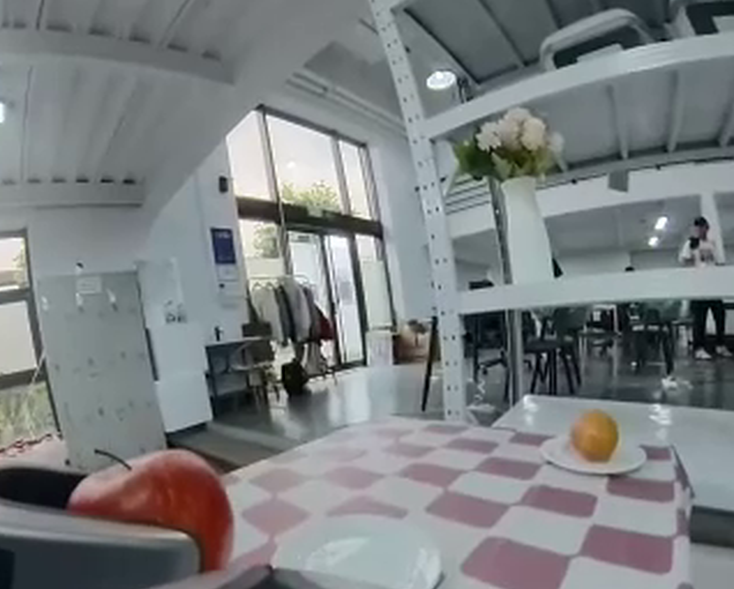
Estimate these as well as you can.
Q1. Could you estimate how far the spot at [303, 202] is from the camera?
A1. 536.2 cm

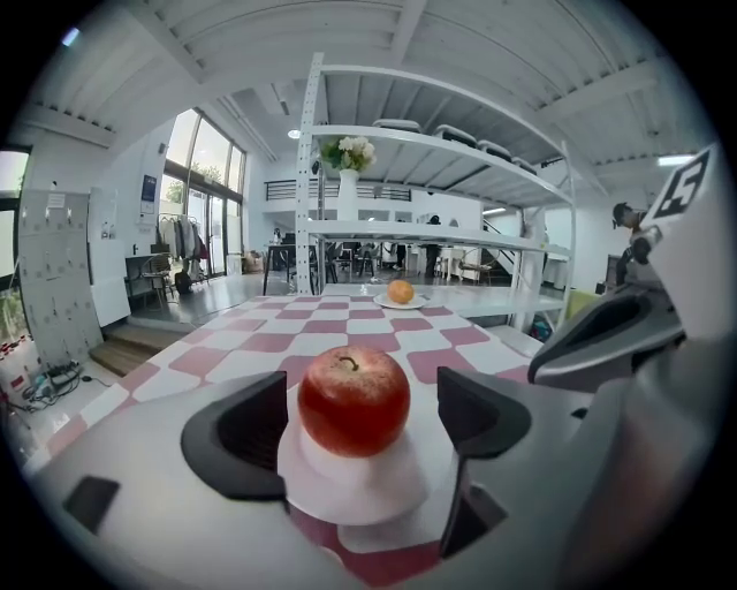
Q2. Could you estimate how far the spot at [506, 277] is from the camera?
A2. 440.7 cm

